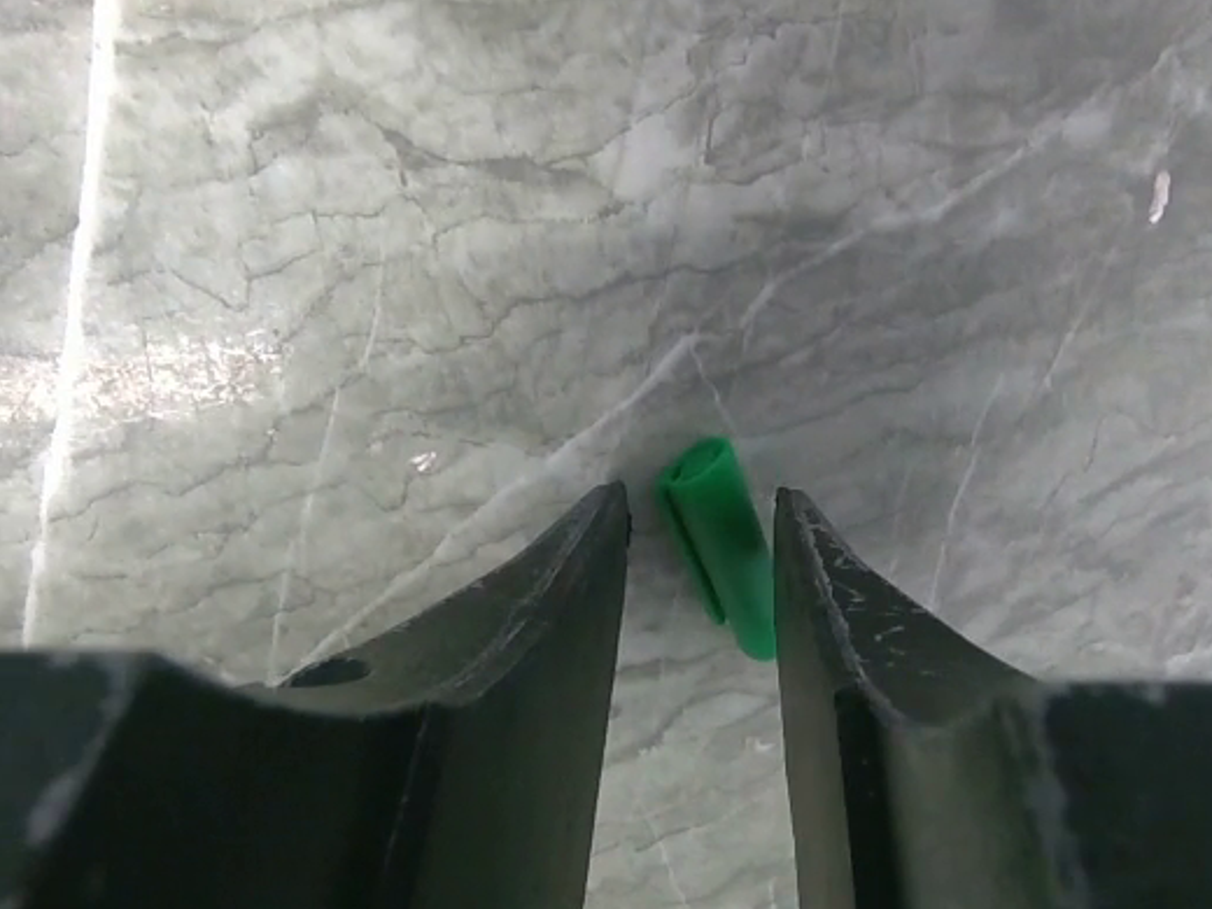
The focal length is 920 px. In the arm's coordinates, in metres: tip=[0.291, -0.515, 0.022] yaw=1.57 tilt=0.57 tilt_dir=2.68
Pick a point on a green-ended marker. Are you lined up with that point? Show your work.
Green-ended marker: at (705, 502)
Where the gripper would land: (699, 505)
Offset right in the picture ≈ 0.001 m
Offset up in the picture ≈ 0.001 m
Picture right, in the arm's axes = (cos(yaw), sin(yaw)) = (cos(1.57), sin(1.57)) = (0.001, 1.000)
Picture up, in the arm's axes = (-sin(yaw), cos(yaw)) = (-1.000, 0.001)
Move = offset right × picture right + offset up × picture up = 0.001 × (0.001, 1.000) + 0.001 × (-1.000, 0.001) = (-0.001, 0.001) m
Goal = tip + move = (0.291, -0.515) + (-0.001, 0.001) = (0.290, -0.514) m
Length of the move = √((-0.001)² + 0.001²) = 0.001 m
Lined up (within 0.02 m)? 0.001 < 0.02, so yes
